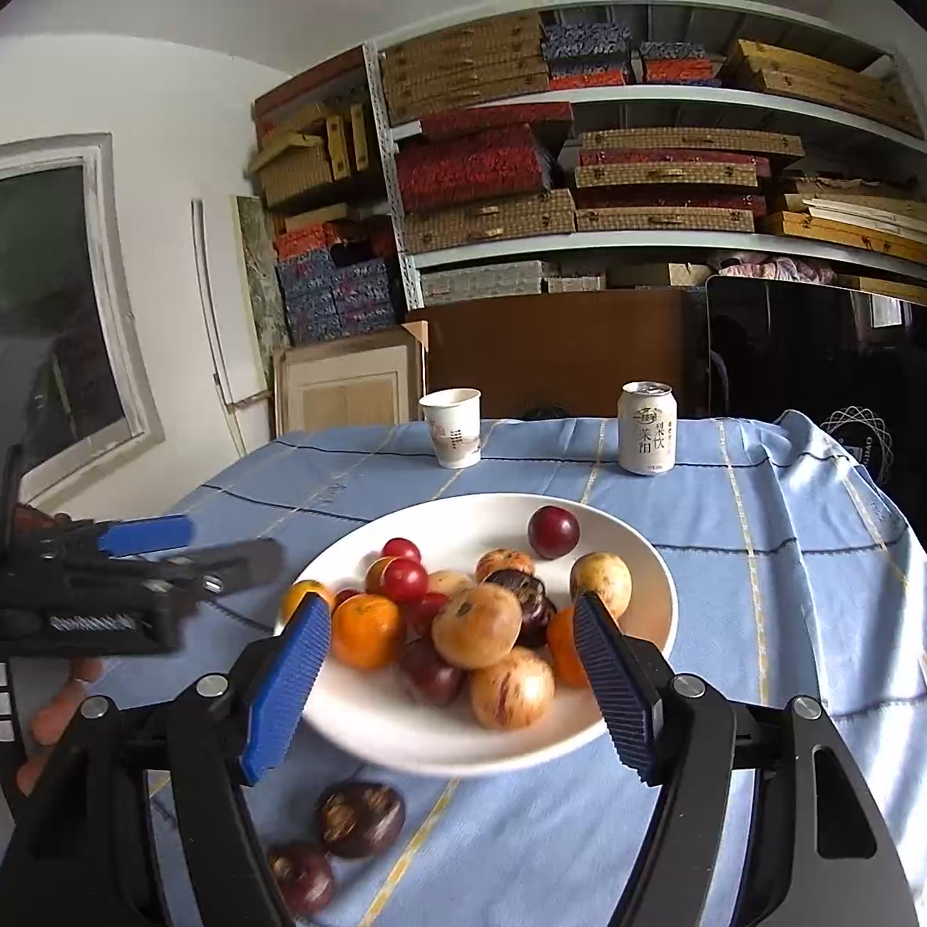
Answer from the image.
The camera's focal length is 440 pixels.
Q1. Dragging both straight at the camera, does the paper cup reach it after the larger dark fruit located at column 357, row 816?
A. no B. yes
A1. B. yes

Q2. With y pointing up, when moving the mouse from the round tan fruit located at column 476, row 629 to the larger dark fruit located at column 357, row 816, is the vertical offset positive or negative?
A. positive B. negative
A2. B. negative

